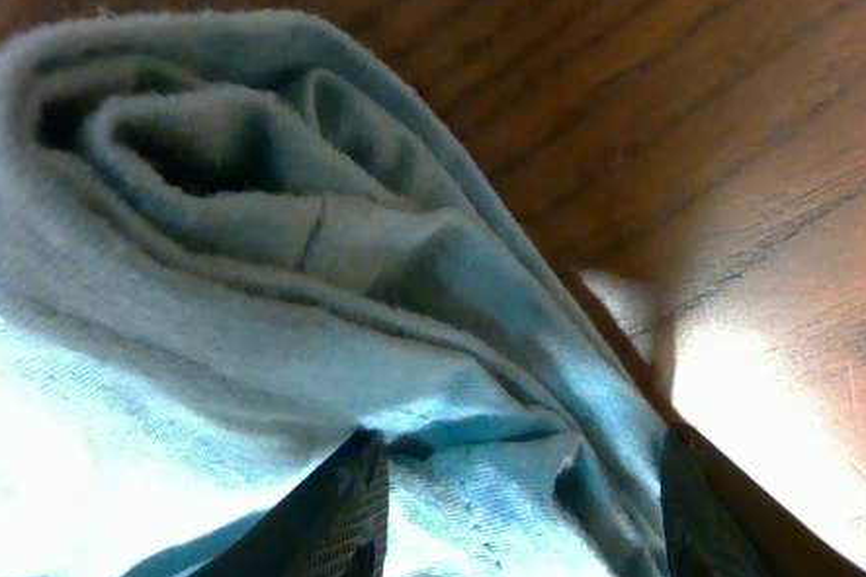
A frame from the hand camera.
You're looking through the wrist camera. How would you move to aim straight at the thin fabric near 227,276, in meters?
0.032 m to the left / 0.039 m up

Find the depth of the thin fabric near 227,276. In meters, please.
0.069 m

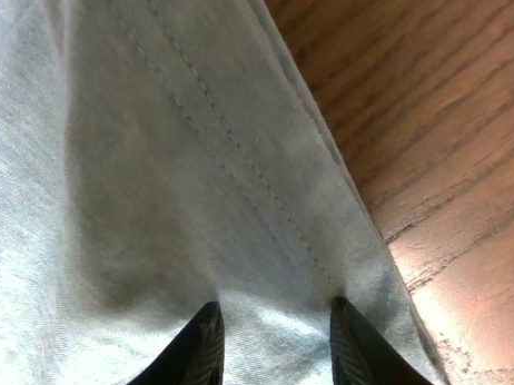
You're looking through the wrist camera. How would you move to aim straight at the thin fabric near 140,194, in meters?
0.033 m to the left / 0.034 m up

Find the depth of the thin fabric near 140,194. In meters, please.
0.090 m

